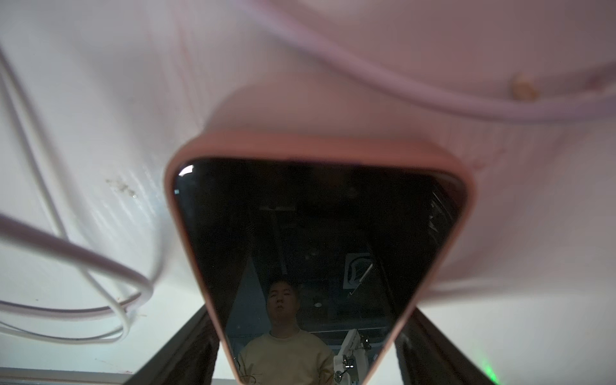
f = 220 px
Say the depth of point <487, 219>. Maybe 6.8 cm.
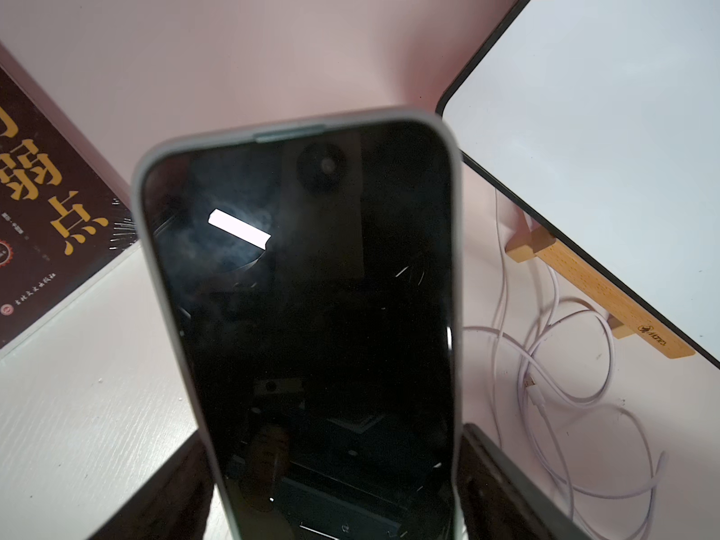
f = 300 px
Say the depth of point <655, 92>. Maybe 18.7 cm.
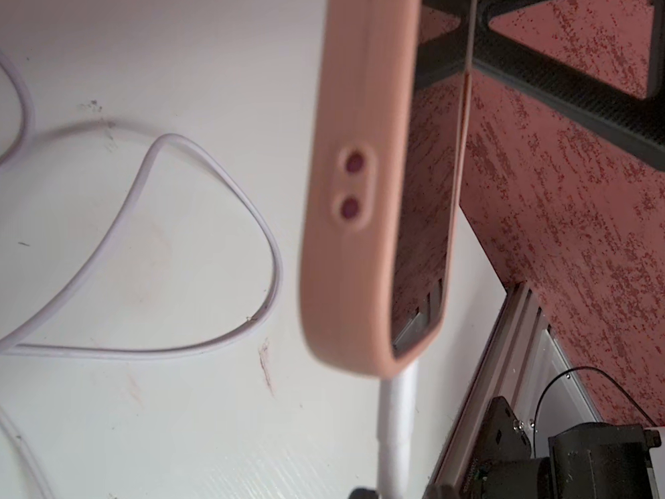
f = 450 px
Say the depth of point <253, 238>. Maybe 31.9 cm.
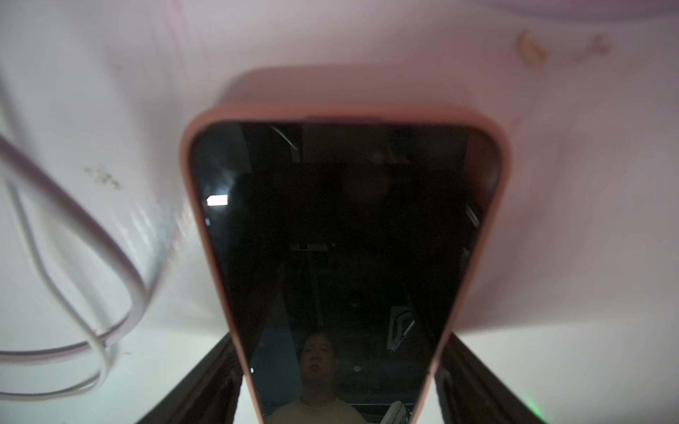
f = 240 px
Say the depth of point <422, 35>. Maybe 5.0 cm.
